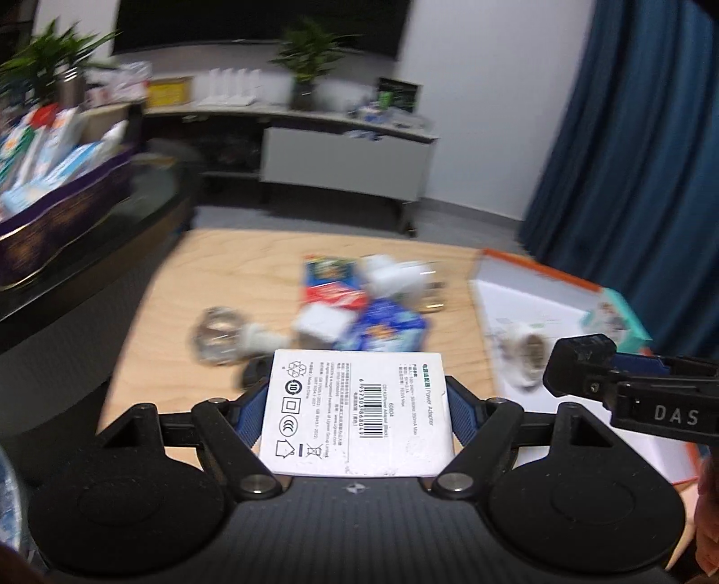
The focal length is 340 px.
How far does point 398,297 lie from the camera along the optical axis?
317 millimetres

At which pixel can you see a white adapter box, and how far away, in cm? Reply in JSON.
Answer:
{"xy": [357, 411], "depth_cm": 12.4}

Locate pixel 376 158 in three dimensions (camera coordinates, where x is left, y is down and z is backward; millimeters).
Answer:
(-63, -520, -1088)

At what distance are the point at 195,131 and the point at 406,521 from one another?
4.440 feet

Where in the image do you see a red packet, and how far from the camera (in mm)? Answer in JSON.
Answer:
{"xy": [330, 292], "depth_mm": 317}

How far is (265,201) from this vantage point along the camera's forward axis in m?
1.36

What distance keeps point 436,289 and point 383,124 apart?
1.00 m

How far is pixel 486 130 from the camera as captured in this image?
4.555ft

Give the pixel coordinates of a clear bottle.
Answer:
(220, 335)

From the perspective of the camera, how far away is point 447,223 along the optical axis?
1587mm

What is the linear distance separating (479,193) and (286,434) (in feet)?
5.84

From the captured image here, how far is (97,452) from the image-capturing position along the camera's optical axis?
0.189ft

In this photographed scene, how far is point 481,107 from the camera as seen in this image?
1312mm

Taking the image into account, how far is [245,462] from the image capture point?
0.220 ft

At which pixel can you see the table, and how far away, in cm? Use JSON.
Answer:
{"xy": [216, 270], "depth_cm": 33.9}

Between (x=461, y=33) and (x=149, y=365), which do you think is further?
(x=461, y=33)

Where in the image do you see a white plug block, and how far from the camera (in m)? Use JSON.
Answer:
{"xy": [321, 321], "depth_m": 0.269}

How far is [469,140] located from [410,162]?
568mm

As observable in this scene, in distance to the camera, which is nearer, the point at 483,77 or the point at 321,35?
the point at 321,35

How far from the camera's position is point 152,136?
989mm

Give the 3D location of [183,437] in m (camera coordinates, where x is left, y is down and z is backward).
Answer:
(0.054, 0.040, -0.088)

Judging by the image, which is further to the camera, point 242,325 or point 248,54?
point 248,54
